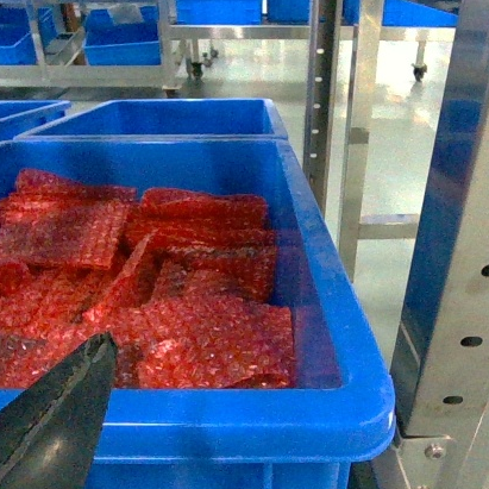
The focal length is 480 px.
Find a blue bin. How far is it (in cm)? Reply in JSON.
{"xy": [173, 119], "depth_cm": 101.6}
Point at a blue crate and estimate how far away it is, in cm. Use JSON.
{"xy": [233, 455], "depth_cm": 14.5}
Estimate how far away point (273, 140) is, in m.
0.58
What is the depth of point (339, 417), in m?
0.15
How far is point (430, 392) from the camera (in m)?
0.29
